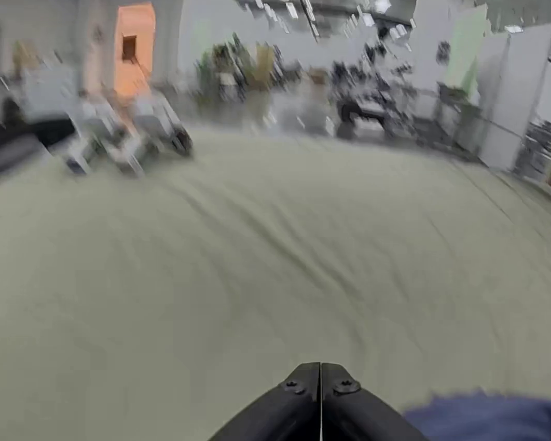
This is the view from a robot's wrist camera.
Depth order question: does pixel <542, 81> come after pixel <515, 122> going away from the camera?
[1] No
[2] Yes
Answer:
[1]
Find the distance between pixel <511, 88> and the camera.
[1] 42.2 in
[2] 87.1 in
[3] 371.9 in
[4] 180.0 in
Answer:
[2]
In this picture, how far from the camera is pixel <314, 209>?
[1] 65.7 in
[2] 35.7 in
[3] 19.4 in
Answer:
[3]
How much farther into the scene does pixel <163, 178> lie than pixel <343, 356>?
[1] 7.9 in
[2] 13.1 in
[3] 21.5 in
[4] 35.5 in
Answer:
[2]
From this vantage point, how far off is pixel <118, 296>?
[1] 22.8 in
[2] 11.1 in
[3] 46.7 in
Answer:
[2]
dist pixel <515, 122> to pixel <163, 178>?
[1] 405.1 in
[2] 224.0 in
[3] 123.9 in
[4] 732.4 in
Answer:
[3]
